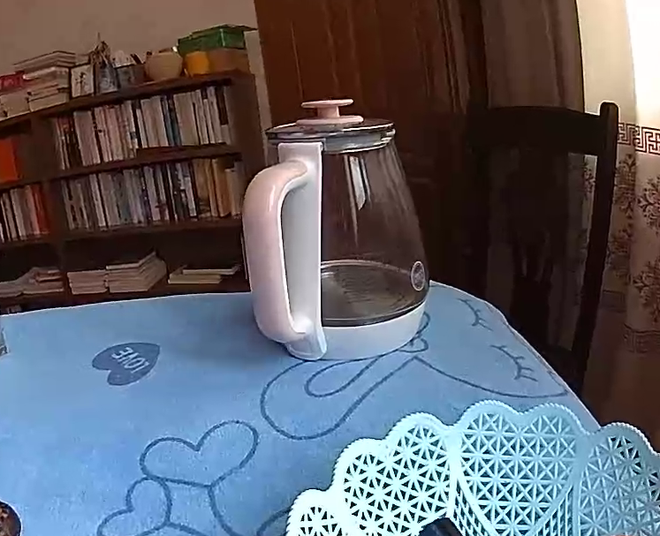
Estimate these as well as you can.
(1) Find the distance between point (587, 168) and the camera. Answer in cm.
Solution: 116 centimeters
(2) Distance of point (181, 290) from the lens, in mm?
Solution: 2017 millimeters
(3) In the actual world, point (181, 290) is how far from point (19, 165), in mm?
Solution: 877 millimeters
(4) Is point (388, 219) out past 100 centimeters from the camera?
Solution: no
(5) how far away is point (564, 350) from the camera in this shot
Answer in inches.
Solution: 47 inches
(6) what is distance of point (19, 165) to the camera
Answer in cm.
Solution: 196 centimeters
